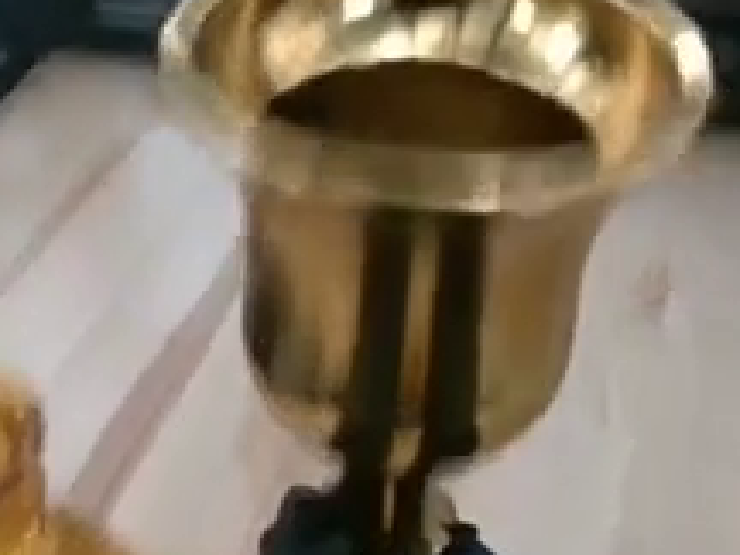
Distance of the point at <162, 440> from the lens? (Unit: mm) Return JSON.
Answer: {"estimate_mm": 326}
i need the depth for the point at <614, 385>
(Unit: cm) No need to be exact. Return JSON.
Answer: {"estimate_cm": 34}
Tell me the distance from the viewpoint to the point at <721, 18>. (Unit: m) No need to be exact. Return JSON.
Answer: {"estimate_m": 0.45}
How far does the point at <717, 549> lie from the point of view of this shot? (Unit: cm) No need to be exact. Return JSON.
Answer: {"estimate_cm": 29}
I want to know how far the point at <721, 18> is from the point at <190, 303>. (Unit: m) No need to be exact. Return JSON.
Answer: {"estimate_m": 0.24}
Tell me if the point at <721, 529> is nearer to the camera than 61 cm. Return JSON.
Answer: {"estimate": true}
